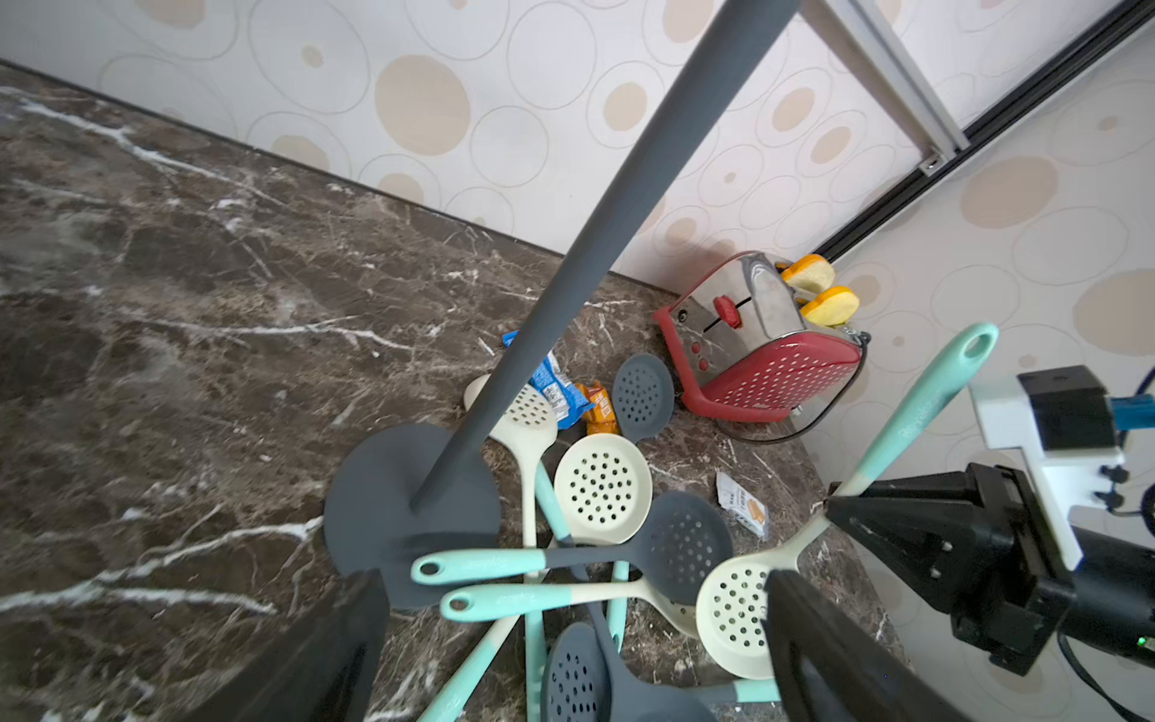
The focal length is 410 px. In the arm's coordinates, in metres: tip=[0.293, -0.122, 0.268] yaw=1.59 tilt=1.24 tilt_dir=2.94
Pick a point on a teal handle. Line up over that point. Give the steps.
Teal handle: at (483, 603)
Going straight down, the gripper lands at: (362, 678)
Error right in the picture ≈ 0.060 m
Error up in the picture ≈ 0.039 m
Picture right, in the arm's axes = (cos(yaw), sin(yaw)) = (cos(1.59), sin(1.59)) = (-0.019, 1.000)
Picture up, in the arm's axes = (-sin(yaw), cos(yaw)) = (-1.000, -0.019)
Move = error right × picture right + error up × picture up = 0.060 × (-0.019, 1.000) + 0.039 × (-1.000, -0.019) = (-0.040, 0.059) m
New position = tip + move = (0.293, -0.122) + (-0.040, 0.059) = (0.253, -0.063) m
Length of the move = √((-0.040)² + 0.059²) = 0.071 m
Lined up before moving (within 0.02 m)? 0.071 ≥ 0.02, so no
